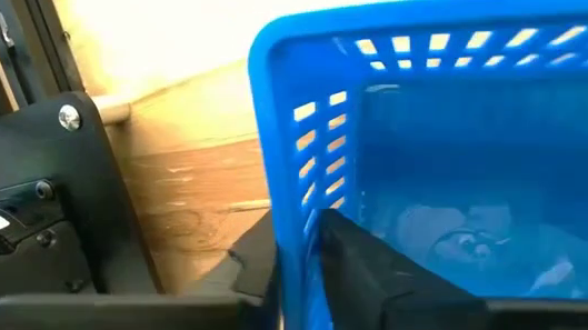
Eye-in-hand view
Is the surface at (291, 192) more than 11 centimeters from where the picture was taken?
no
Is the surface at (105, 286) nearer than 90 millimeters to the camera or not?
no
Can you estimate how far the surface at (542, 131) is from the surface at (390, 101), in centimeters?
4.8 centimeters
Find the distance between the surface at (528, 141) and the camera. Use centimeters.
12.0 centimeters
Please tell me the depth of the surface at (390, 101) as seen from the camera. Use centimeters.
12.5 centimeters
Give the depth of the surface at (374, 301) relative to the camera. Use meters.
0.064 meters
